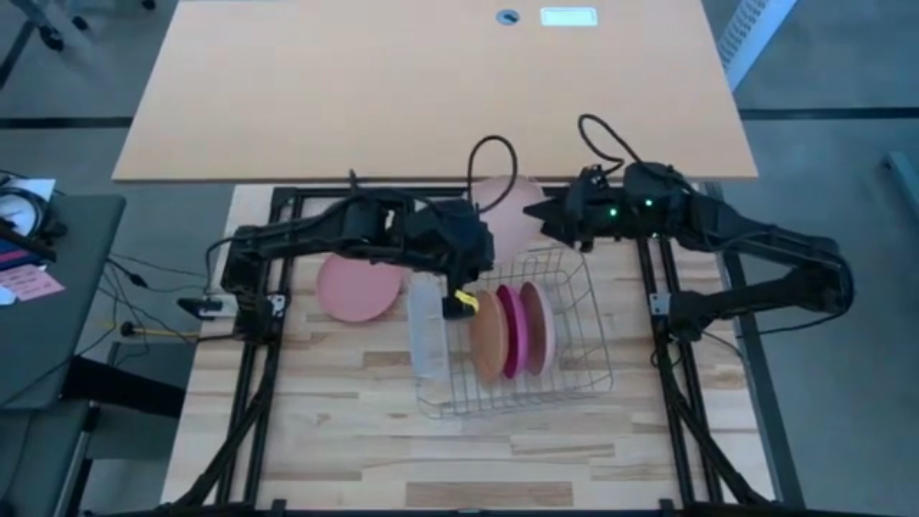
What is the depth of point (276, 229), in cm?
60.6
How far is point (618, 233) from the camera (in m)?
0.679
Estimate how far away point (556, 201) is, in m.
0.690
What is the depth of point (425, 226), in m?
0.550
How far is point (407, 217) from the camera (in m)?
0.568
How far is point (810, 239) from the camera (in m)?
0.649
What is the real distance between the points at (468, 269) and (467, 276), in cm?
1.4
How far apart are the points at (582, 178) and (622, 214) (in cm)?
8.9
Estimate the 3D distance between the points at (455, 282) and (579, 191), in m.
0.217
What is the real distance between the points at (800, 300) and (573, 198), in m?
0.416
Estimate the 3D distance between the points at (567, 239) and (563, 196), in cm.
11.3
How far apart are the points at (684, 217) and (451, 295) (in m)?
0.339
